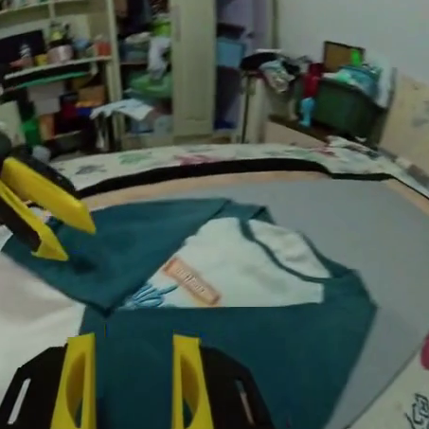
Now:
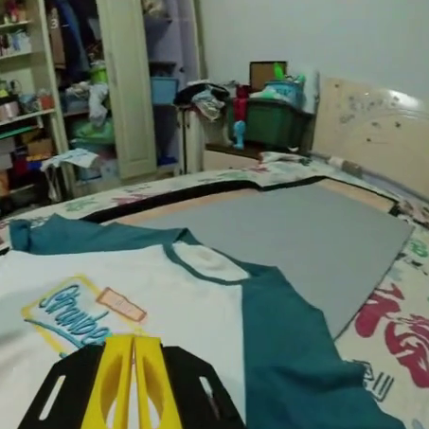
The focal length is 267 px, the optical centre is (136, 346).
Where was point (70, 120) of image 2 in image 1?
[127, 70]
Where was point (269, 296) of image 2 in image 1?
[348, 304]
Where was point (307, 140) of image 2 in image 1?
[375, 133]
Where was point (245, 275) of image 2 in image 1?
[326, 273]
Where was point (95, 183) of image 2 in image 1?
[145, 137]
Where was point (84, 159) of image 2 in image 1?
[138, 111]
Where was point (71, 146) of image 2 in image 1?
[125, 95]
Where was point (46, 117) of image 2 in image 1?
[102, 64]
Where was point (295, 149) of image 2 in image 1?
[363, 139]
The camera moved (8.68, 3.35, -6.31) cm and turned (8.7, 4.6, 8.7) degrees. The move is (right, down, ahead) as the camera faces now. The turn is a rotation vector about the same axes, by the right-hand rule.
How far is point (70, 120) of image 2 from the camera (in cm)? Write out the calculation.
Same point in image 1: (127, 70)
Lens distortion: too large to triangulate
Depth by eye: about 319.7 cm
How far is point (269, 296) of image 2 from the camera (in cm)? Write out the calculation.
Same point in image 1: (348, 304)
Lens distortion: too large to triangulate
Depth by eye: about 56.4 cm
